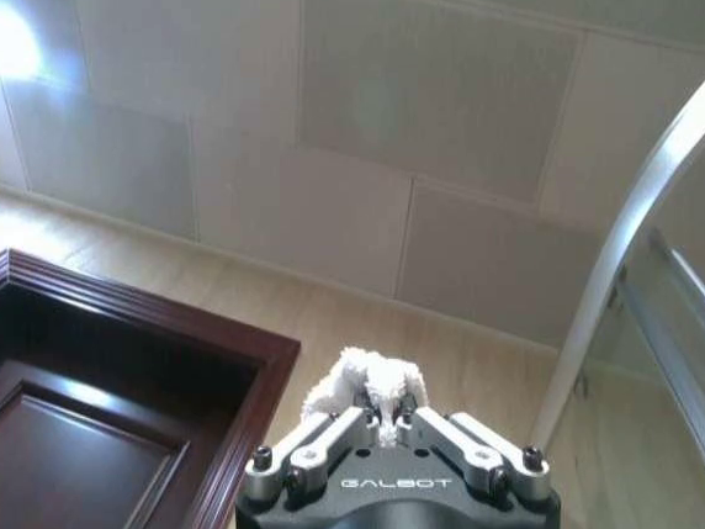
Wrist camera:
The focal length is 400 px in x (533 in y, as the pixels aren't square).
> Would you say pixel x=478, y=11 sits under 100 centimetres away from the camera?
yes
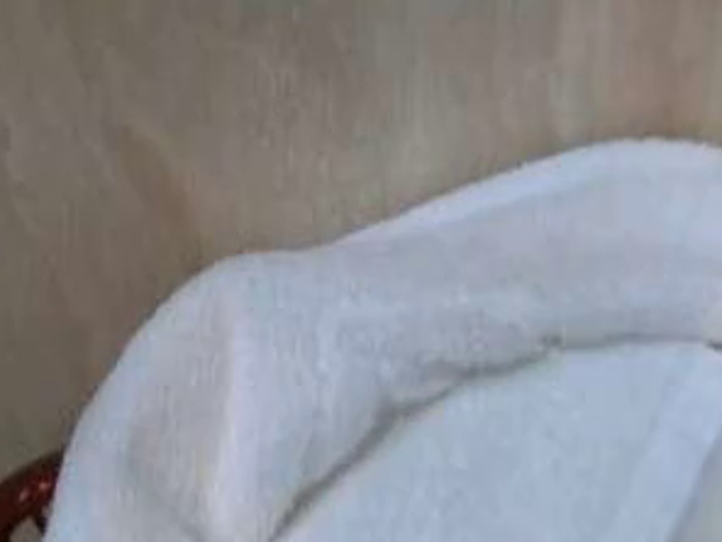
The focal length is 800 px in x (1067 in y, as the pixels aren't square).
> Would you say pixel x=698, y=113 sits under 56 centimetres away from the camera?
yes
